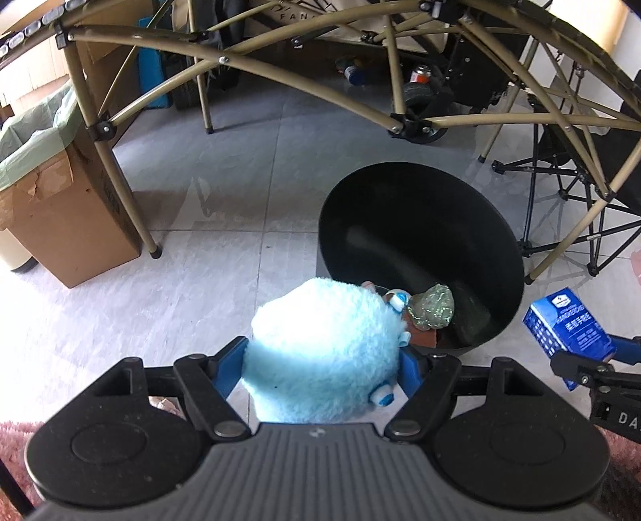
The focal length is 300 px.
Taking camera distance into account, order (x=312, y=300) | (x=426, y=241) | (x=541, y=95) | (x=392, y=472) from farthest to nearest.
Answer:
1. (x=426, y=241)
2. (x=541, y=95)
3. (x=312, y=300)
4. (x=392, y=472)

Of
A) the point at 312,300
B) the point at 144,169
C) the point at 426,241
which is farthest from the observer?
the point at 144,169

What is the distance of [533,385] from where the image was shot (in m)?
0.070

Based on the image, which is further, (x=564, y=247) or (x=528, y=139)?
(x=528, y=139)

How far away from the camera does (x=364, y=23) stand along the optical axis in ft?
1.795

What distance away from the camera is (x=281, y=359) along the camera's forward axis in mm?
114

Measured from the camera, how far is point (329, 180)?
681mm

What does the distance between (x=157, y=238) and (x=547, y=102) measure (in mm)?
702

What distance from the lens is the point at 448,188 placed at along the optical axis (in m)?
0.327

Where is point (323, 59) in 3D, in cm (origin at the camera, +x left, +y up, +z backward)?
(-1.7, 88.9, -105.8)

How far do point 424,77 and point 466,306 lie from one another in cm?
76.5

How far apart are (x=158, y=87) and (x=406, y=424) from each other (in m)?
0.368

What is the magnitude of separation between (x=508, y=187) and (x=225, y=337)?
2.802 ft

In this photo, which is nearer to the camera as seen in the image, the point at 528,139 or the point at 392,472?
the point at 392,472

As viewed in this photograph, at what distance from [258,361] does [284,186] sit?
59.0 centimetres

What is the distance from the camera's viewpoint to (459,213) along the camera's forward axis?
33.9 cm

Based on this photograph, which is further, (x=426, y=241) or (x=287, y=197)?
(x=287, y=197)

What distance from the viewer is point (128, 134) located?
758 millimetres

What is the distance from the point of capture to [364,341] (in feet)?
0.377

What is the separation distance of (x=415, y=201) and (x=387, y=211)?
0.132 feet

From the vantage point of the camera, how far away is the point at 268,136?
75.8 centimetres

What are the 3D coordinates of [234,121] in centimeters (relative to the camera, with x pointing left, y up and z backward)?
(25.2, 43.6, -79.3)

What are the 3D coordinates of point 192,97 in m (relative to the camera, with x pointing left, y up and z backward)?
(0.411, 0.549, -0.790)
